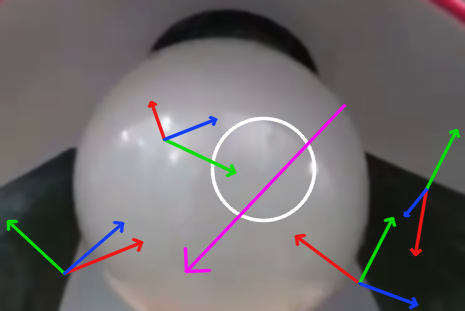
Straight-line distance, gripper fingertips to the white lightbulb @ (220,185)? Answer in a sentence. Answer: I'd put it at 41 mm.
